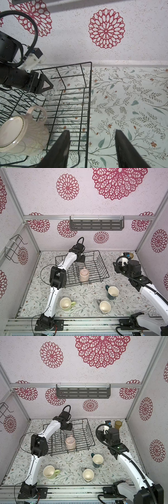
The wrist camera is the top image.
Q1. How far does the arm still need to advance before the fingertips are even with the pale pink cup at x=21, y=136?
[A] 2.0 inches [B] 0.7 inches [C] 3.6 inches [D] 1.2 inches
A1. [C] 3.6 inches

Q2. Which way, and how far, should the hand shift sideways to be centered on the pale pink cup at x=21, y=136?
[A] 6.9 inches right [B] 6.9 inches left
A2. [B] 6.9 inches left

